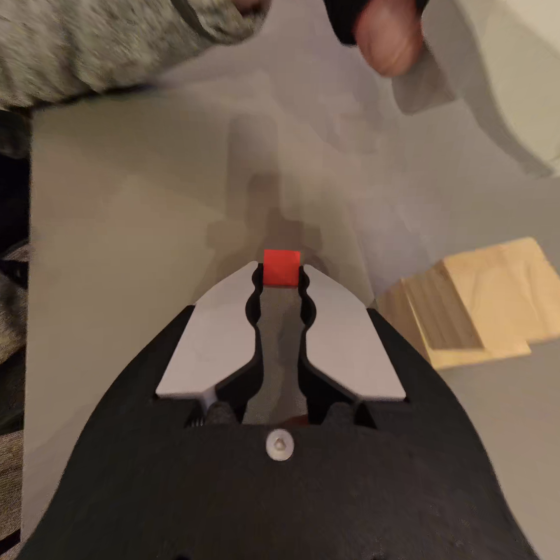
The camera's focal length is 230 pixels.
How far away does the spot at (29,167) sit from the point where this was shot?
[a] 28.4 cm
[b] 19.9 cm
[a]
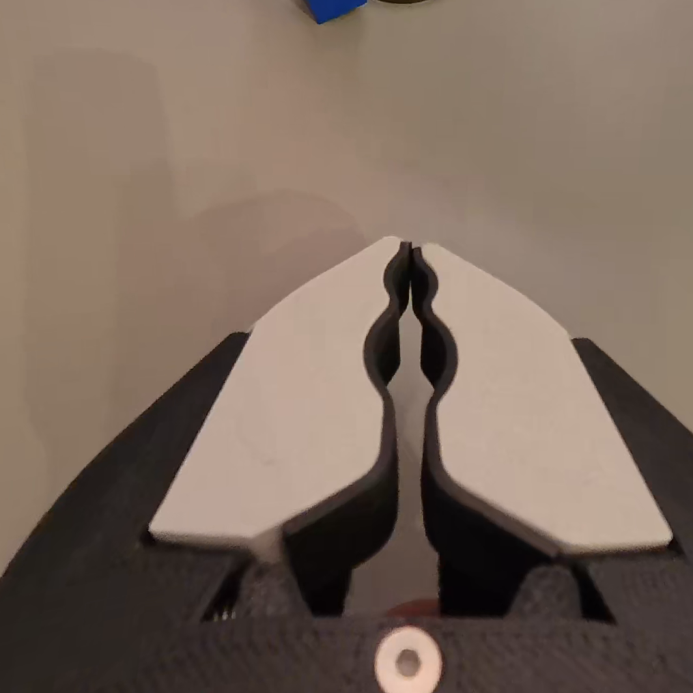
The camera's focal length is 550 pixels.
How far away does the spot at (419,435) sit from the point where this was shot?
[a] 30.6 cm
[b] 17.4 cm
[b]
